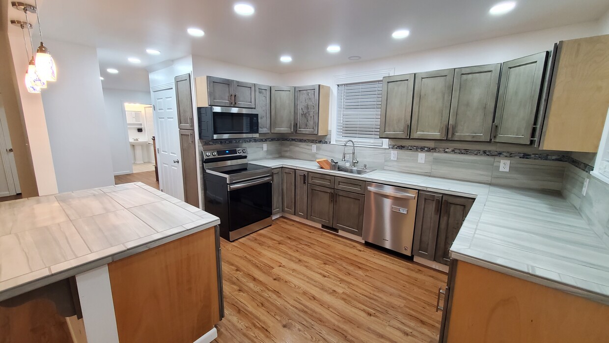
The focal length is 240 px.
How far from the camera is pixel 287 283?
2.35 meters

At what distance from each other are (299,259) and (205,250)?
1429 mm

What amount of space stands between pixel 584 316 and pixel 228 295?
2.28 metres

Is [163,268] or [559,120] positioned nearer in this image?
[163,268]

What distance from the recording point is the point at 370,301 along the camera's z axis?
6.97ft

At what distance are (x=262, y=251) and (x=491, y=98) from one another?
3.00m

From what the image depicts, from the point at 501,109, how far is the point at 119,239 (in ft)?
10.6

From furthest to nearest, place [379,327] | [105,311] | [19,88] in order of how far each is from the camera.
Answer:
1. [19,88]
2. [379,327]
3. [105,311]

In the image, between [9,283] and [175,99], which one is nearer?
[9,283]

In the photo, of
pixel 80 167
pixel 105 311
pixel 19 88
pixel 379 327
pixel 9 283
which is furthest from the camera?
pixel 80 167

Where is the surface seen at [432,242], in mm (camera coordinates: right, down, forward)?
(1385, 768, 2551)

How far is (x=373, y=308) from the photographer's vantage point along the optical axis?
2049mm

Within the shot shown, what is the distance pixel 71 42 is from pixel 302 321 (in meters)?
4.11

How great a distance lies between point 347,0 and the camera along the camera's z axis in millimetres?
1778

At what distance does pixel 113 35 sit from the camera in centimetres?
262

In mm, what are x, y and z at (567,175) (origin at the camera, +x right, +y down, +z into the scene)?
(2428, 34, 2172)

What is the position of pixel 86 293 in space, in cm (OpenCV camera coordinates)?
(-103, 57, 111)

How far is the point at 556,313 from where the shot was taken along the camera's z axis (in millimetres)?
1028

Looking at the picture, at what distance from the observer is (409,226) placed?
8.77 feet

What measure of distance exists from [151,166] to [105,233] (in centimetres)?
834

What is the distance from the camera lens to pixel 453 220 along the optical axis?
2.40 metres

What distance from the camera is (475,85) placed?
2.43 meters

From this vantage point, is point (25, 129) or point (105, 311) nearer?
point (105, 311)
